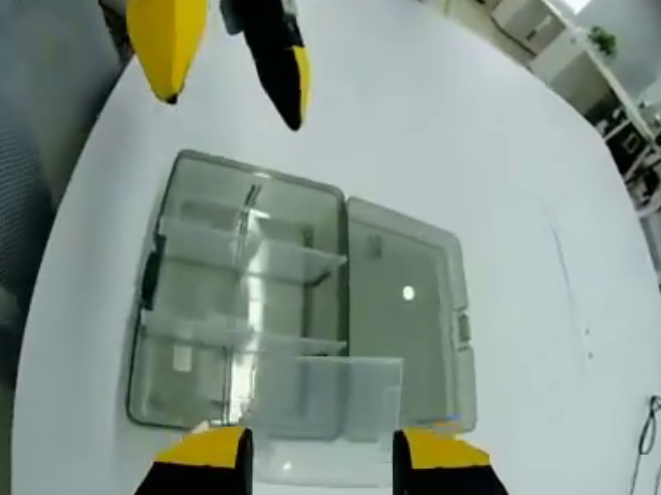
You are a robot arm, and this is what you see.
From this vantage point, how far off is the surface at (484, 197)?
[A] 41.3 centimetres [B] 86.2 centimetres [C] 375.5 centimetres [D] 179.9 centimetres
A
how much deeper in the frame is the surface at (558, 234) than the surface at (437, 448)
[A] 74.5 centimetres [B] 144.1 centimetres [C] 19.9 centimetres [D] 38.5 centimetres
D
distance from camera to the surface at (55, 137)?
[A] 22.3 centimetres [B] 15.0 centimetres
A
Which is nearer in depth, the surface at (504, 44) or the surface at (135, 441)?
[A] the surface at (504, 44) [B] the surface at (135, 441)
B
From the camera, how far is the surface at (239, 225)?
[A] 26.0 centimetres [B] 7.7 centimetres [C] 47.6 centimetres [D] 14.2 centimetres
A
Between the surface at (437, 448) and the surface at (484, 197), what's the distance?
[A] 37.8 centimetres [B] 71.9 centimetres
A
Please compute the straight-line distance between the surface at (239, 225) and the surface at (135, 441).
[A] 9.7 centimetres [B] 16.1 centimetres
B
